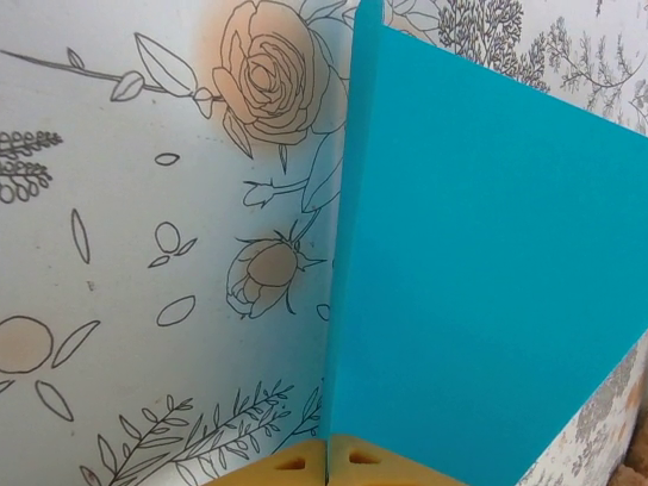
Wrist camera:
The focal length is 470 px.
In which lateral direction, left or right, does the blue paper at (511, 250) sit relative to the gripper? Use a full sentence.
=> The blue paper at (511, 250) is positioned to the gripper's right.
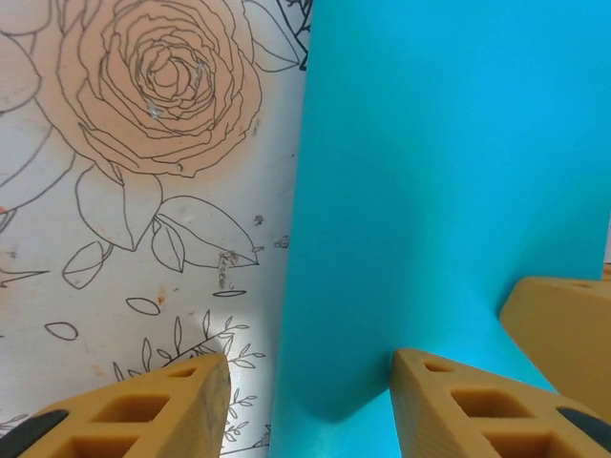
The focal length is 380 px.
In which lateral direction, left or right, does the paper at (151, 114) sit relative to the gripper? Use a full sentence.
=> The paper at (151, 114) is positioned to the gripper's left.
